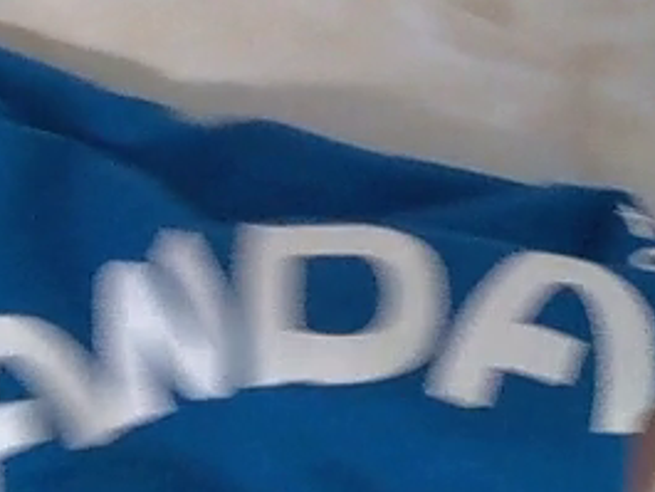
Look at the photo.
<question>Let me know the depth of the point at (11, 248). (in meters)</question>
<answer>The depth is 0.162 m.</answer>
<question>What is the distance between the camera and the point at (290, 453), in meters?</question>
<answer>Looks like 0.145 m.</answer>
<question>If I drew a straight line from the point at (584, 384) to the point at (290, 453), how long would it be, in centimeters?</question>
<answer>Close to 4.4 cm.</answer>
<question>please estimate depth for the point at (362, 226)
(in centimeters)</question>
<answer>Its depth is about 15.1 cm.</answer>
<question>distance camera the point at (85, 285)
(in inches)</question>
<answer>Roughly 6.2 in from the viewpoint.</answer>
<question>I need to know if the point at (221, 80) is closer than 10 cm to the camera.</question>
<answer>No</answer>
